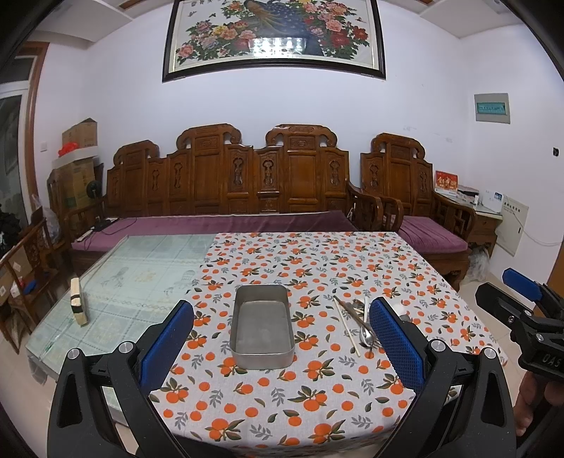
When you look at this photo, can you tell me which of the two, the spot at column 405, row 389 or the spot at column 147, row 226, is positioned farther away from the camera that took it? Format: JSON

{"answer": "spot at column 147, row 226"}

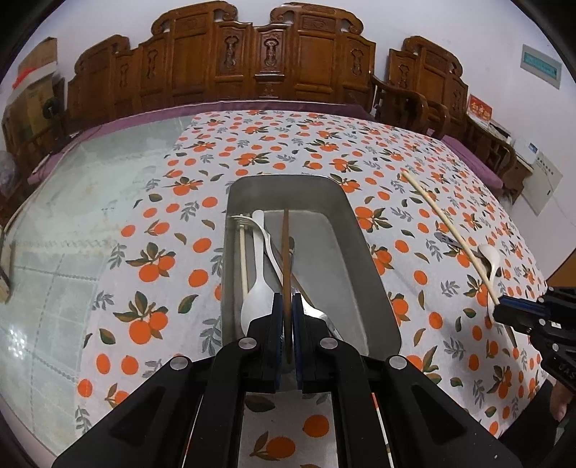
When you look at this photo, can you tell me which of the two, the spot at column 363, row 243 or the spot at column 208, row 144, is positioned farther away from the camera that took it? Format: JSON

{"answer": "spot at column 208, row 144"}

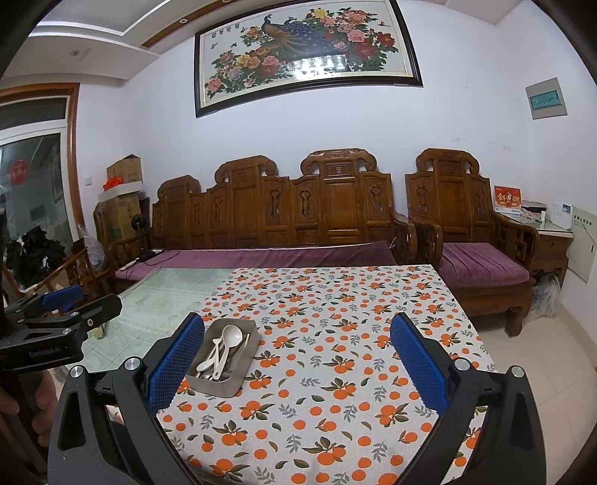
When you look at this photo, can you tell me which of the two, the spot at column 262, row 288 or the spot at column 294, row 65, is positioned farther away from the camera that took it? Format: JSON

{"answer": "spot at column 294, row 65"}

